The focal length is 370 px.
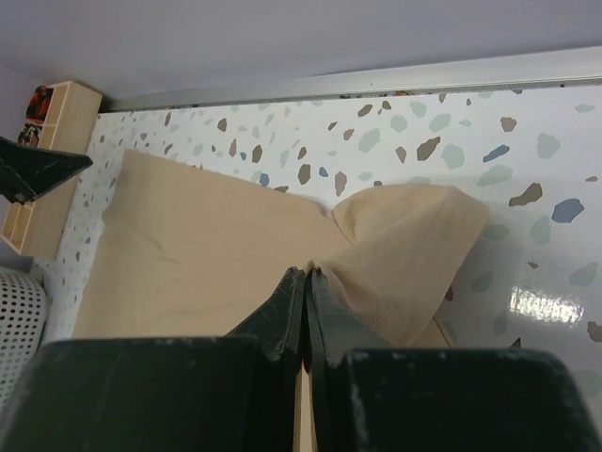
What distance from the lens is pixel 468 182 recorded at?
0.787 feet

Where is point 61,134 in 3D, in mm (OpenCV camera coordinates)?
(-425, -168, 629)

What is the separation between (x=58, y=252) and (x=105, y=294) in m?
0.219

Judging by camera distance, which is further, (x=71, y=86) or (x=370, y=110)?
(x=71, y=86)

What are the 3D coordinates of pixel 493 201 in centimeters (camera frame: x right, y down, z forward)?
(11.5, -1.9, 22.9)

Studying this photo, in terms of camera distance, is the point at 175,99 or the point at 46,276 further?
the point at 46,276

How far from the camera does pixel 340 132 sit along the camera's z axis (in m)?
0.312

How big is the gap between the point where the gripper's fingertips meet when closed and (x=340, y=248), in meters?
0.144

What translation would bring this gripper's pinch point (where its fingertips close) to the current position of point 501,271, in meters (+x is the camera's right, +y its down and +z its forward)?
(0.116, 0.006, 0.069)

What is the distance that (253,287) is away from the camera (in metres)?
0.342

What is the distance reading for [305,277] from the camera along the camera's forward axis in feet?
0.435

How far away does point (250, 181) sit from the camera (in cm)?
37.1

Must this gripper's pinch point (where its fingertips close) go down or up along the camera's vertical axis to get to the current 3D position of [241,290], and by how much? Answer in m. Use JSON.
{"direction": "down", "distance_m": 0.038}

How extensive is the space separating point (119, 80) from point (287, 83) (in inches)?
12.96

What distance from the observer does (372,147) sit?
0.952ft

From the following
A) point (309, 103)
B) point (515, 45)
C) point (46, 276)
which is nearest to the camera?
point (515, 45)

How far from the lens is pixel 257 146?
14.79 inches

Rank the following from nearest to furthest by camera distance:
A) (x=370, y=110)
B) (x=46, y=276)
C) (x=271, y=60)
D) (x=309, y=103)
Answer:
(x=370, y=110)
(x=309, y=103)
(x=271, y=60)
(x=46, y=276)

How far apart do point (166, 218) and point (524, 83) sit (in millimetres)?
391

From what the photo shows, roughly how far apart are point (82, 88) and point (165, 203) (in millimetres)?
350

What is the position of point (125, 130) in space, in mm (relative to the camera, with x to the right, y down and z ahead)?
(-288, -159, 577)

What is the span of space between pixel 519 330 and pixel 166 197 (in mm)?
408

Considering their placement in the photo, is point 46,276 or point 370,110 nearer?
point 370,110

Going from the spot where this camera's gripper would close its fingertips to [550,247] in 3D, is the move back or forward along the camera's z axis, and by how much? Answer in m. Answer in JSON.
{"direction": "forward", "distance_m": 0.056}

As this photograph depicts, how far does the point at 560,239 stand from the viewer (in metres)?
0.203

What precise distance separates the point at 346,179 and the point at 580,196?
156 millimetres

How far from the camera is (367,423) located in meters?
0.030
